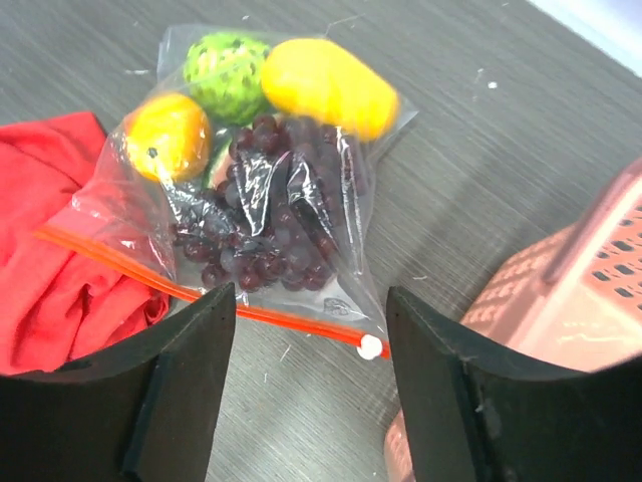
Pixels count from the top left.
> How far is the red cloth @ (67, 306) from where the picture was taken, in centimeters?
27.9 cm.
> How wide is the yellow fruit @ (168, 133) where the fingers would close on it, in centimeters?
5.6 cm.
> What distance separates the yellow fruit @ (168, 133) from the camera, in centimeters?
26.2 cm.
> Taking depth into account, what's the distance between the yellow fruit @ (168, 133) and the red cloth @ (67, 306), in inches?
5.7 in.
